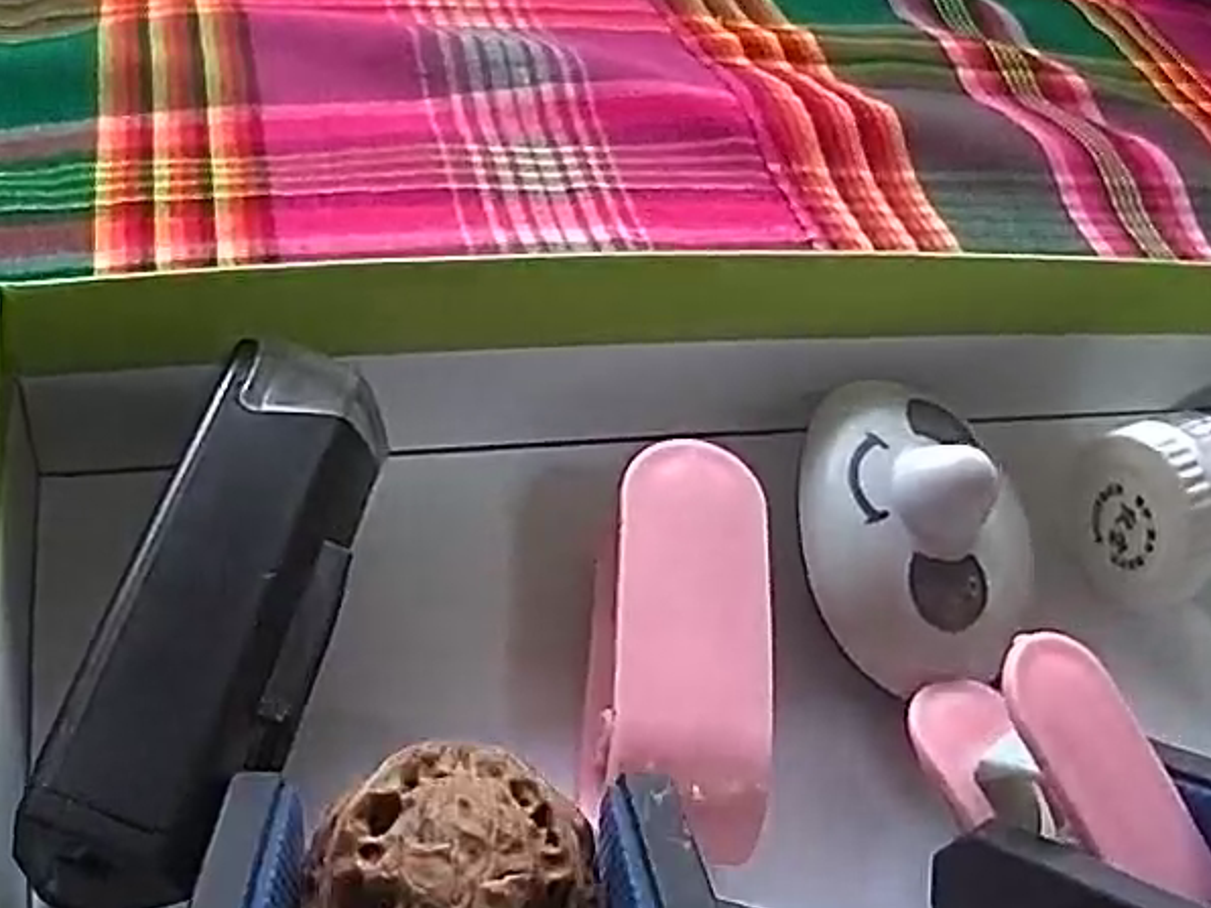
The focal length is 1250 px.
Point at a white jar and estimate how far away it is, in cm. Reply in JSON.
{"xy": [1171, 506], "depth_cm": 15.4}
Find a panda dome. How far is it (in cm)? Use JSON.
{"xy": [917, 516], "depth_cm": 14.8}
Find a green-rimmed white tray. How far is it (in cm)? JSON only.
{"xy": [653, 293], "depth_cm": 15.8}
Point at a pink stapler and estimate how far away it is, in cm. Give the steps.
Location: (687, 618)
Edge pixels: (591, 643), (776, 657)
Span in pixels = sqrt((776 - 591)^2 + (657 - 643)^2) = 186 px
Physical span: about 2.0 cm
Depth = focal length * physical span / span in pixels = 1250 * 2.0 / 186 = 13.4 cm
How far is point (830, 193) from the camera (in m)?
0.230
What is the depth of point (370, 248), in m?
0.203
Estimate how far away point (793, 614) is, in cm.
16.3
